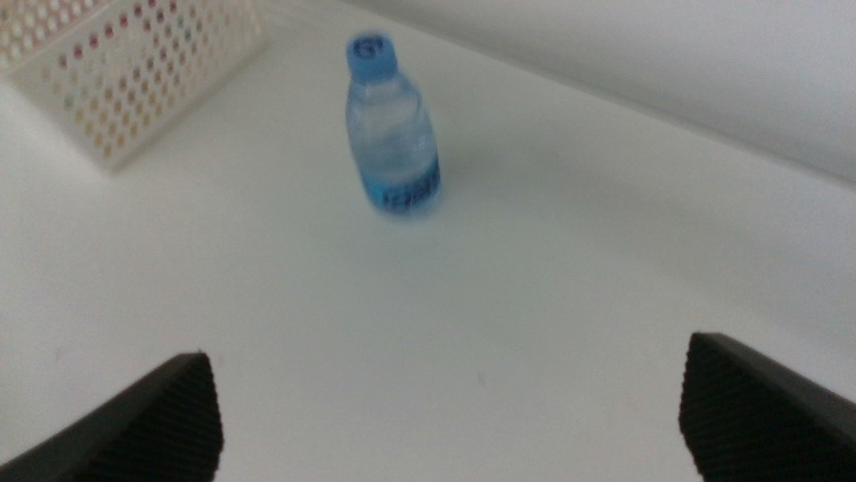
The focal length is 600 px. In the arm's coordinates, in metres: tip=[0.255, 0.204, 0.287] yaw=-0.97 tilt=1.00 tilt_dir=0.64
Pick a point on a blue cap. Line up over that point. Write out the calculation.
Blue cap: pixel (372, 64)
Where the gripper would land: below the picture
Offset right in the picture ≈ -0.047 m
Offset up in the picture ≈ 0.269 m
Picture right, in the arm's axes = (cos(yaw), sin(yaw)) = (cos(-0.97), sin(-0.97)) = (0.565, -0.825)
Picture up, in the arm's axes = (-sin(yaw), cos(yaw)) = (0.825, 0.565)
Move = offset right * picture right + offset up * picture up = -0.047 * (0.565, -0.825) + 0.269 * (0.825, 0.565) = (0.195, 0.191) m
Goal = tip + move = (0.255, 0.204) + (0.195, 0.191) = (0.450, 0.395) m
Distance to move = sqrt(0.195^2 + 0.191^2) = 0.273 m
Lined up before moving (within 0.02 m)? 0.273 >= 0.02, so no
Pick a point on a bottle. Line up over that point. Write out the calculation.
Bottle: pixel (391, 133)
Where the gripper would land: below the picture
Offset right in the picture ≈ -0.043 m
Offset up in the picture ≈ 0.267 m
Picture right, in the arm's axes = (cos(yaw), sin(yaw)) = (cos(-0.97), sin(-0.97)) = (0.565, -0.825)
Picture up, in the arm's axes = (-sin(yaw), cos(yaw)) = (0.825, 0.565)
Move = offset right * picture right + offset up * picture up = -0.043 * (0.565, -0.825) + 0.267 * (0.825, 0.565) = (0.196, 0.186) m
Goal = tip + move = (0.255, 0.204) + (0.196, 0.186) = (0.451, 0.390) m
Distance to move = sqrt(0.196^2 + 0.186^2) = 0.270 m
Lined up before moving (within 0.02 m)? 0.270 >= 0.02, so no
